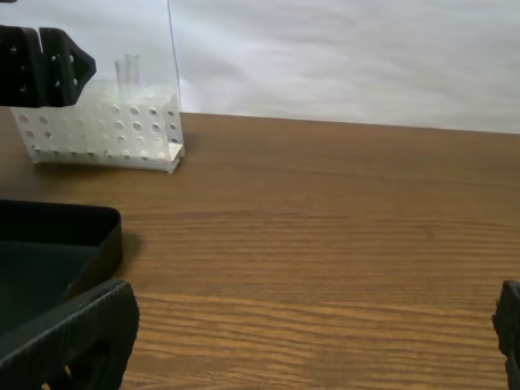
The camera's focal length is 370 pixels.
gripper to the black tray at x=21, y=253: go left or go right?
Looks like left.
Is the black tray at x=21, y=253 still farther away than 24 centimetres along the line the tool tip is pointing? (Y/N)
N
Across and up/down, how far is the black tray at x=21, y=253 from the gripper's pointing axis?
You'd move 26.7 centimetres left and 13.5 centimetres down.
